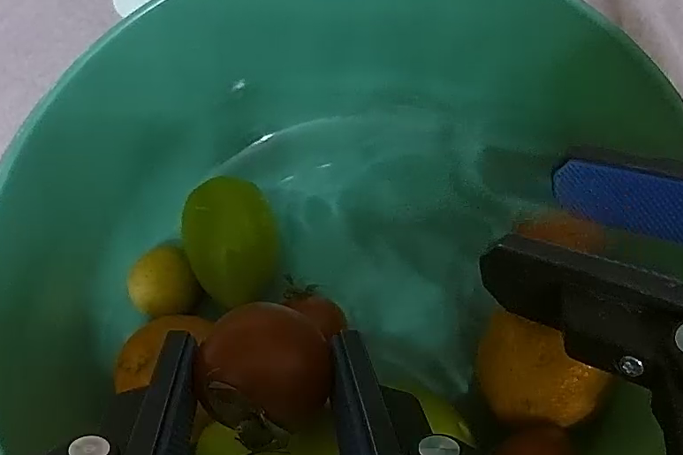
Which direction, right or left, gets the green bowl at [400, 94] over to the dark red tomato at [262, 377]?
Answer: Left
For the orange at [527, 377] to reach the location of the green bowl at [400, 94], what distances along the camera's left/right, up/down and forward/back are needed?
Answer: Left 2.0 cm; up 8.9 cm; forward 7.1 cm
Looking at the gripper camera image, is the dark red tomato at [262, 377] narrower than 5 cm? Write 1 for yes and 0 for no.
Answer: 1
